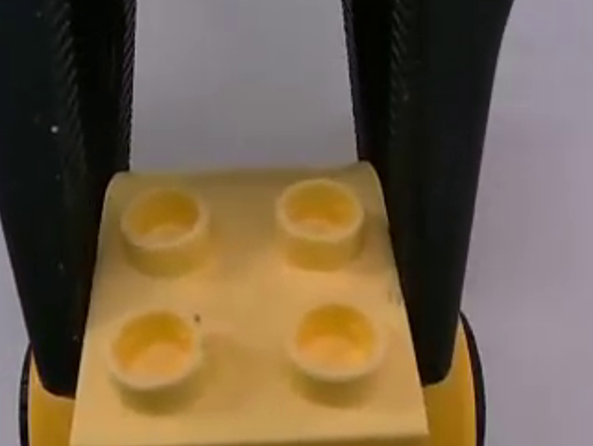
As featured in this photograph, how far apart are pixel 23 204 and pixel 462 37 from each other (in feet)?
0.148

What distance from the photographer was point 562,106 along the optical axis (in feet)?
0.596

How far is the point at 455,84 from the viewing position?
72 mm

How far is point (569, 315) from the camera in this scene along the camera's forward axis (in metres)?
0.136

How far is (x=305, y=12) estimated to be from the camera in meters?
0.213

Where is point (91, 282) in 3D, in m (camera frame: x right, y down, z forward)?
(-0.022, 0.006, 0.076)

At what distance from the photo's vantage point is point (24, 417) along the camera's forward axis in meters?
0.089

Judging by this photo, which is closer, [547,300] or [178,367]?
[178,367]

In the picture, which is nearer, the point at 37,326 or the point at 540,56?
the point at 37,326

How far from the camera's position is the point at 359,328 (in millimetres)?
72

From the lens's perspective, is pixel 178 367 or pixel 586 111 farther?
pixel 586 111

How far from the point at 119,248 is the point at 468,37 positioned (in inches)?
1.62

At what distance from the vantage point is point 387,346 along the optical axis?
0.230 ft

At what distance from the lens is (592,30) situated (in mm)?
206

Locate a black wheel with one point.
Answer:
[481,398]

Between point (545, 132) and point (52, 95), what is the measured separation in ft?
0.436

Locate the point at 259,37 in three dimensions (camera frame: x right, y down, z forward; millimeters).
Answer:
(-10, -50, 204)

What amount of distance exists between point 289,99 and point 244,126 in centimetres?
1.5
